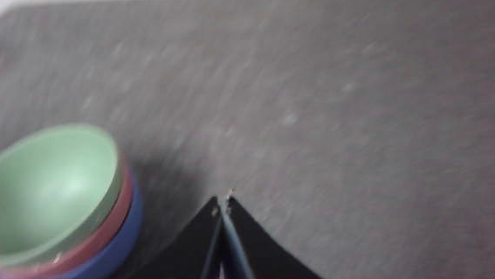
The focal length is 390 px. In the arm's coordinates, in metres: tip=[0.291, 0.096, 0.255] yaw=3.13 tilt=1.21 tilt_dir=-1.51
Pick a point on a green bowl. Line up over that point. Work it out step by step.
Green bowl: at (44, 194)
Where the gripper would land: below the picture
Gap right in the picture ~ -0.231 m
Gap up in the picture ~ 0.185 m
Picture right, in the arm's axes = (cos(yaw), sin(yaw)) = (cos(3.13), sin(3.13)) = (-1.000, 0.012)
Picture up, in the arm's axes = (-sin(yaw), cos(yaw)) = (-0.012, -1.000)
Move = gap right * picture right + gap up * picture up = -0.231 * (-1.000, 0.012) + 0.185 * (-0.012, -1.000) = (0.229, -0.188) m
Target = tip + move = (0.291, 0.096) + (0.229, -0.188) = (0.520, -0.092) m
Distance to move = sqrt(0.229**2 + (-0.188)**2) = 0.296 m
Lined up before moving (within 0.02 m)? 0.296 >= 0.02, so no
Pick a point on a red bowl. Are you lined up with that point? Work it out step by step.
Red bowl: at (67, 261)
Where the gripper would land: below the picture
Gap right in the picture ~ -0.153 m
Gap up in the picture ~ 0.079 m
Picture right, in the arm's axes = (cos(yaw), sin(yaw)) = (cos(3.13), sin(3.13)) = (-1.000, 0.012)
Picture up, in the arm's axes = (-sin(yaw), cos(yaw)) = (-0.012, -1.000)
Move = gap right * picture right + gap up * picture up = -0.153 * (-1.000, 0.012) + 0.079 * (-0.012, -1.000) = (0.152, -0.081) m
Target = tip + move = (0.291, 0.096) + (0.152, -0.081) = (0.443, 0.015) m
Distance to move = sqrt(0.152**2 + (-0.081)**2) = 0.172 m
Lined up (within 0.02 m)? 0.172 >= 0.02, so no
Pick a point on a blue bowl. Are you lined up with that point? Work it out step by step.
Blue bowl: at (99, 266)
Where the gripper would land: below the picture
Gap right in the picture ~ -0.141 m
Gap up in the picture ~ 0.090 m
Picture right, in the arm's axes = (cos(yaw), sin(yaw)) = (cos(3.13), sin(3.13)) = (-1.000, 0.012)
Picture up, in the arm's axes = (-sin(yaw), cos(yaw)) = (-0.012, -1.000)
Move = gap right * picture right + gap up * picture up = -0.141 * (-1.000, 0.012) + 0.090 * (-0.012, -1.000) = (0.140, -0.092) m
Target = tip + move = (0.291, 0.096) + (0.140, -0.092) = (0.431, 0.004) m
Distance to move = sqrt(0.140**2 + (-0.092)**2) = 0.168 m
Lined up (within 0.02 m)? 0.168 >= 0.02, so no
